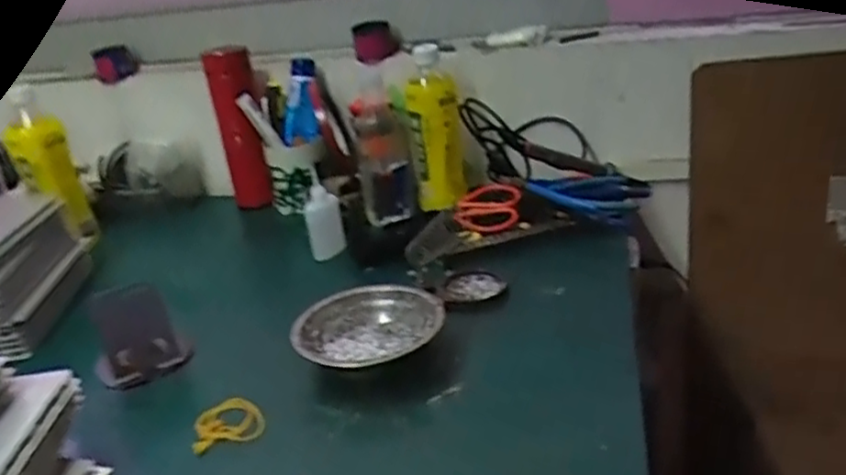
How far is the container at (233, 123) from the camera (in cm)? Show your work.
Edges: (222, 47), (261, 208)
Actual size ≈ 21.3 cm
Apparent size = √((261 - 222)² + (208 - 47)²) = 166 px
Focal length ≈ 700 px
Depth = focal length × actual size / apparent size = 700 × 21.3 / 166 = 89.8 cm
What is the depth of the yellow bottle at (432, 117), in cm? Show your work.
Edges: (426, 42), (443, 210)
Actual size ≈ 19.2 cm
Apparent size = √((443 - 426)² + (210 - 42)²) = 169 px
Depth = focal length × actual size / apparent size = 700 × 19.2 / 169 = 79.5 cm
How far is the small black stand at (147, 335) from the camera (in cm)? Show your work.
Edges: (125, 286), (149, 382)
Actual size ≈ 8.7 cm
Apparent size = √((149 - 125)² + (382 - 286)²) = 99 px
Depth = focal length × actual size / apparent size = 700 × 8.7 / 99 = 61.5 cm
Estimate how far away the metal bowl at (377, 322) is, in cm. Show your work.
Edges: (291, 345), (443, 307)
Actual size ≈ 13.7 cm
Apparent size = √((443 - 291)² + (345 - 307)²) = 157 px
Depth = focal length × actual size / apparent size = 700 × 13.7 / 157 = 61.1 cm
